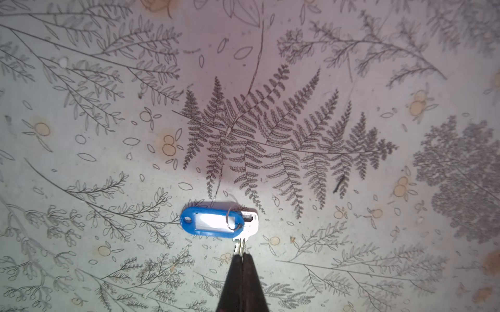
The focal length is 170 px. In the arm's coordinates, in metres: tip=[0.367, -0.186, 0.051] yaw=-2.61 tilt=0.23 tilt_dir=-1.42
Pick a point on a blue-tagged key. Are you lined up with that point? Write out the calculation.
Blue-tagged key: pixel (250, 223)
Spot straight below the gripper: (236, 221)
Error right in the picture ≈ 0.010 m
Error up in the picture ≈ -0.004 m
Picture right, in the arm's axes = (cos(yaw), sin(yaw)) = (cos(-2.61), sin(-2.61)) = (-0.862, -0.507)
Picture up, in the arm's axes = (-sin(yaw), cos(yaw)) = (0.507, -0.862)
Move = error right · picture right + error up · picture up = 0.010 · (-0.862, -0.507) + (-0.004) · (0.507, -0.862) = (-0.011, -0.002) m
Goal = tip + move = (0.367, -0.186) + (-0.011, -0.002) = (0.356, -0.188) m
Length of the move = √((-0.011)² + (-0.002)²) = 0.011 m
Lined up (within 0.02 m)? 0.011 < 0.02, so yes
